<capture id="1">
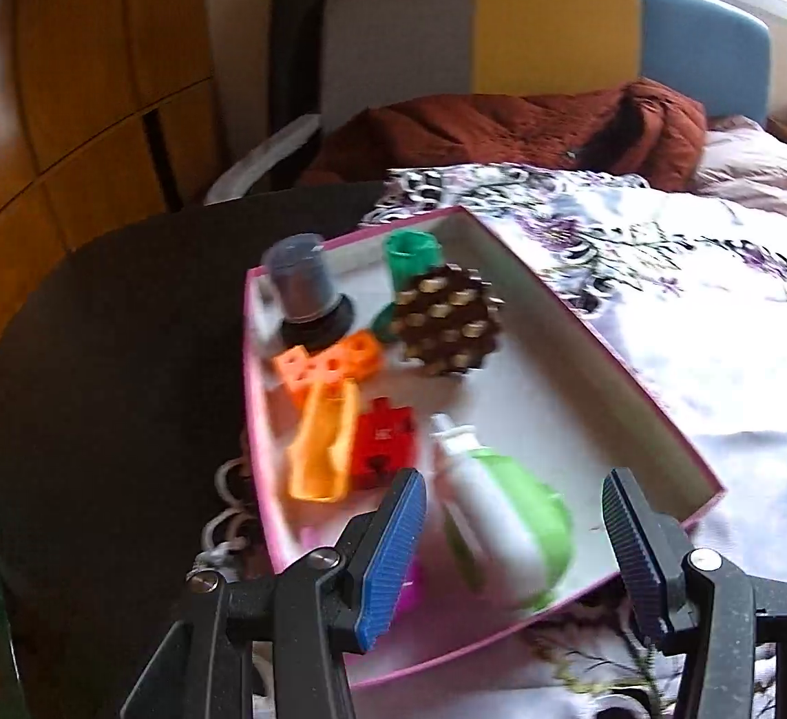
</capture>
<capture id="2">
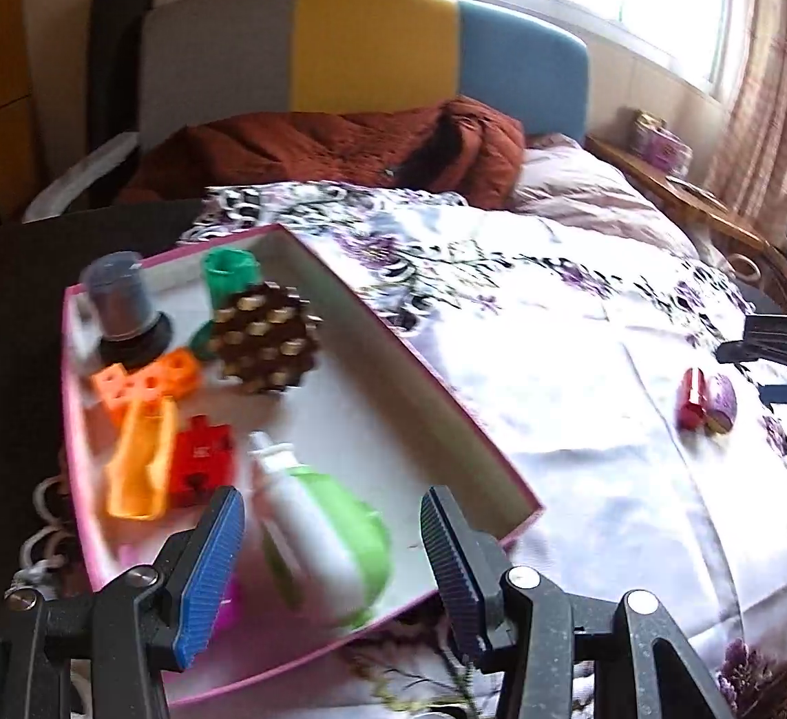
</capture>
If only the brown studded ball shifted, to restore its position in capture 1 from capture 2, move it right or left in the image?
right
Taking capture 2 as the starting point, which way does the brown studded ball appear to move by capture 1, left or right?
right
